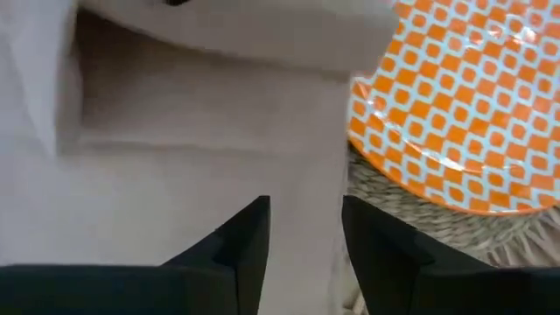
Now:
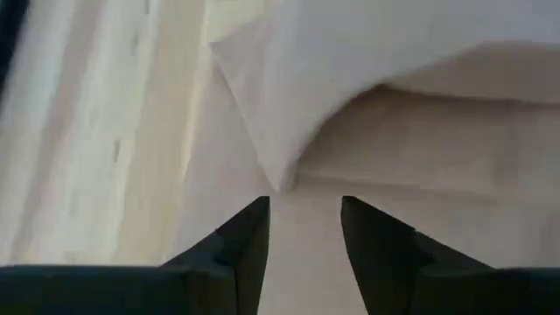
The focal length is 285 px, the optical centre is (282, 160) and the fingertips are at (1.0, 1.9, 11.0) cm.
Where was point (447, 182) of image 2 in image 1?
[223, 142]
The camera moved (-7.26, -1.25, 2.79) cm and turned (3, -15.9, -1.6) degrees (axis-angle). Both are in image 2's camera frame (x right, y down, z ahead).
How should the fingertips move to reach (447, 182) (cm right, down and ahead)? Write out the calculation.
Match in image 1: (223, 142)
Lens distortion: small
Corrected for the turn = (223, 142) rotated by (-3, 15.9, 1.6) degrees = (303, 157)
Parallax in x = 303 − 447 = -144 px
Pixels from centre = 303 − 282 = 21 px
Depth = (focal length × move right − pixels from centre × move ahead) ÷ parallax = (285 × (-7.26) − 21 × 2.79) ÷ (-144) = (-2069.1 − 58.59) ÷ (-144) = -2127.69 ÷ (-144) = 14.8 cm
Right of the camera = (x − centre x) × depth ÷ focal length = (447 − 282) × 14.8 ÷ 285 = 8.6 cm
Down from the camera = (y − centre y) × depth ÷ focal length = (182 − 160) × 14.8 ÷ 285 = 1.1 cm
From the fingertips = (right, down, depth) − fingertips = (8.6, 1.1, 14.8) − (1.0, 1.9, 11.0) = (7.6, -0.8, 3.8) cm
If I closed now, would that point be between the fingertips? no
